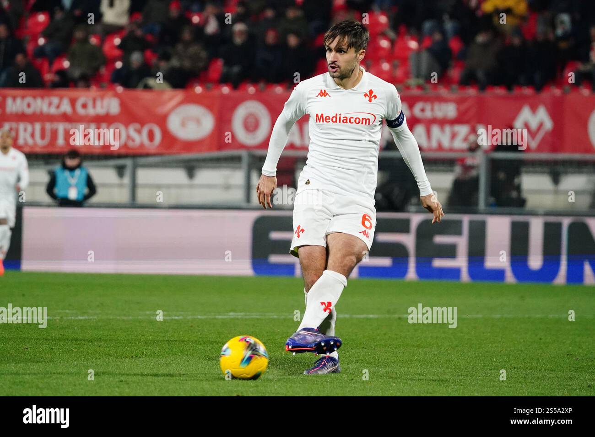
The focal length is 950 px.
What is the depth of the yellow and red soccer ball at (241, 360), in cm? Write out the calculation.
Edges: (219, 357), (268, 357)
Actual size: about 30.0 cm
Apparent size = 268 - 219 = 49 px
Distance from the camera = focal length * actual size / apparent size = 950 * 30.0 / 49 = 581.6 cm
